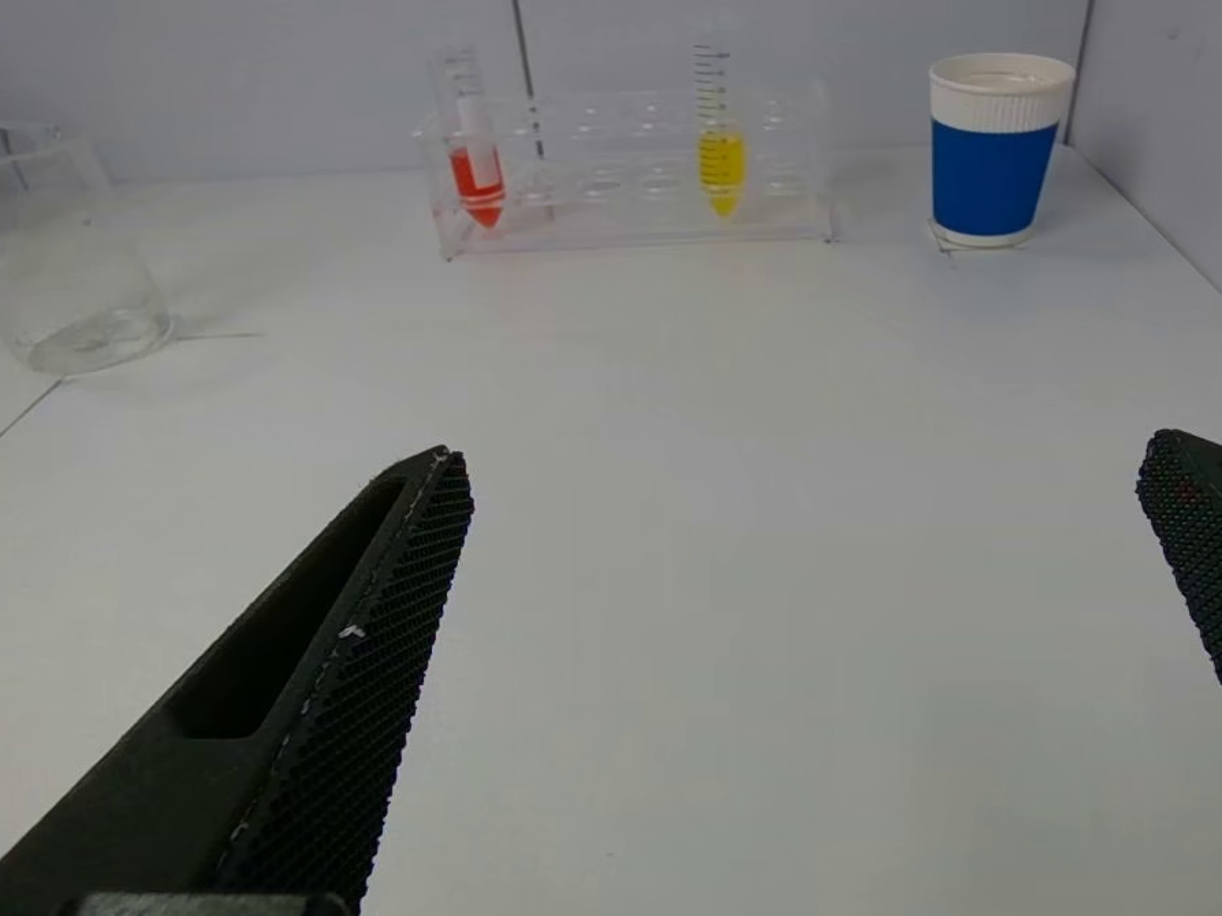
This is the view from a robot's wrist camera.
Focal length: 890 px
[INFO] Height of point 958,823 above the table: 0.000 m
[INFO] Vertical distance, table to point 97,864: 0.154 m
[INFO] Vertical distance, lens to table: 0.213 m
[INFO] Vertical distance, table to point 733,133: 0.061 m
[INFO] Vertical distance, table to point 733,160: 0.048 m
